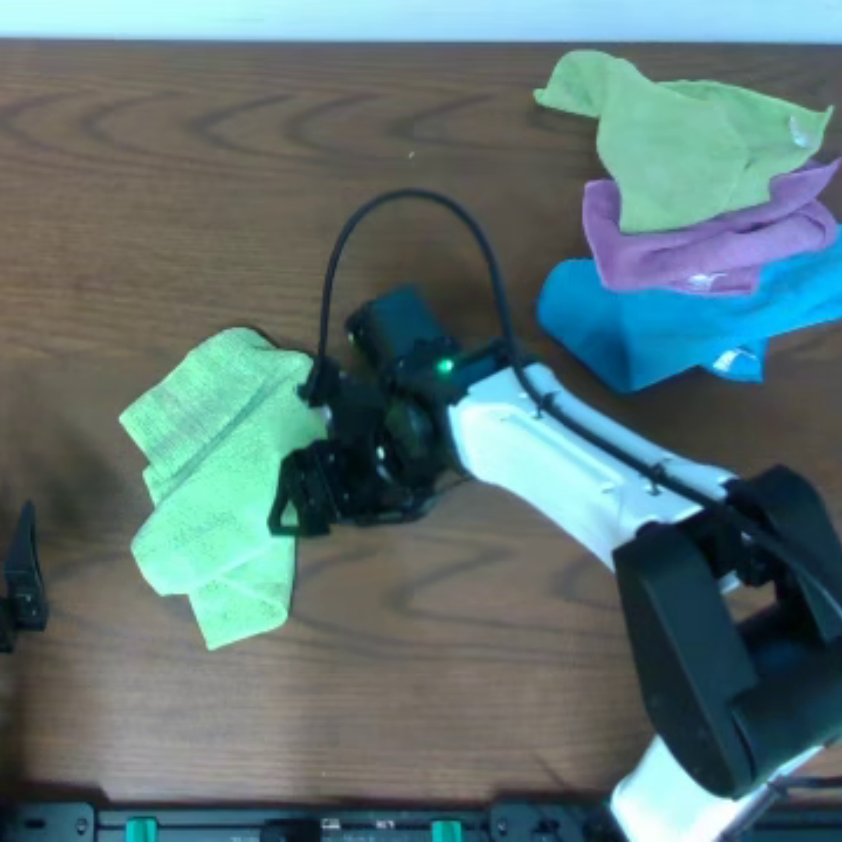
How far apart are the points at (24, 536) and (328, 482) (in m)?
0.22
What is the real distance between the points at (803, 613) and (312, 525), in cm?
36.6
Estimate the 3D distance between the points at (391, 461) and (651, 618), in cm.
30.5
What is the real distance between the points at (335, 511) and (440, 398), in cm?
16.6
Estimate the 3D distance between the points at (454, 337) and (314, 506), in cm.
16.6
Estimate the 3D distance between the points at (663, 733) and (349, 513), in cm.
30.3
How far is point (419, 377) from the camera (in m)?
0.66
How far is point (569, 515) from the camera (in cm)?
56.1
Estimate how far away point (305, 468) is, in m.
0.80
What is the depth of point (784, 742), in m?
0.47
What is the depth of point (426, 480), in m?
0.77
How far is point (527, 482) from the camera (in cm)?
59.5
